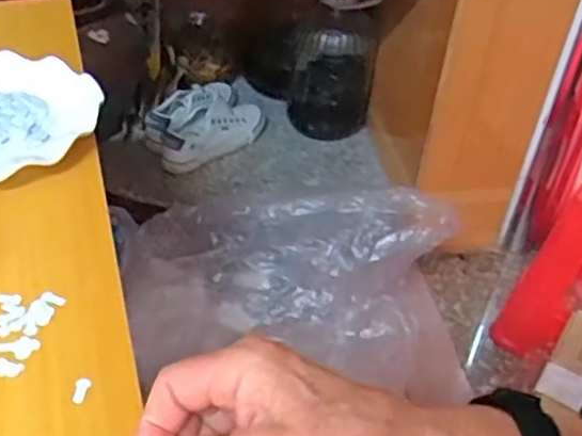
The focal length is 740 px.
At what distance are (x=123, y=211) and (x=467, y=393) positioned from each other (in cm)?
66.8

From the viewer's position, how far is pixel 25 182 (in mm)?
543

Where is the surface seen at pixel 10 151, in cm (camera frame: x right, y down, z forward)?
(-22.9, -5.4, 57.9)

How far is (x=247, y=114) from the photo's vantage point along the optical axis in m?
1.484

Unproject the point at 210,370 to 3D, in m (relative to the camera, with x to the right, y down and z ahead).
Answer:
(-0.035, 0.066, 0.316)

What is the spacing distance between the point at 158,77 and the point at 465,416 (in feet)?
4.529

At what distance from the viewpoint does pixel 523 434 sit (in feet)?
1.100

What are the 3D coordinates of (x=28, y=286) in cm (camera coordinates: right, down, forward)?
(-17.7, 4.6, 47.6)

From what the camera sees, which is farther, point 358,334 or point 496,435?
point 358,334

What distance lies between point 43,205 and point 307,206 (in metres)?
0.515

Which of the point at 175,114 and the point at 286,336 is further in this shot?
the point at 175,114

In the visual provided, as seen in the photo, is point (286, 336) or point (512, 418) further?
point (286, 336)

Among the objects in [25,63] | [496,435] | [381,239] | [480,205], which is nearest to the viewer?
[496,435]

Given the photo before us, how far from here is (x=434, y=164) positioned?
50.70 inches

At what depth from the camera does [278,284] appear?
3.431 ft

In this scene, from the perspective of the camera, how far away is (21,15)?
2.601 ft

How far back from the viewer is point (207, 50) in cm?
161.7

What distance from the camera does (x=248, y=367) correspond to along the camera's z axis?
1.015 ft

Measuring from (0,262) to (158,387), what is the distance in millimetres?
221

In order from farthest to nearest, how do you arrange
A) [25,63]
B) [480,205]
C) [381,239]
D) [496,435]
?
[480,205] > [381,239] > [25,63] > [496,435]

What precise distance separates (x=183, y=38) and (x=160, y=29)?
0.060m

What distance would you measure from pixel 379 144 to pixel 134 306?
2.133 feet

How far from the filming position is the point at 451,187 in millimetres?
1311
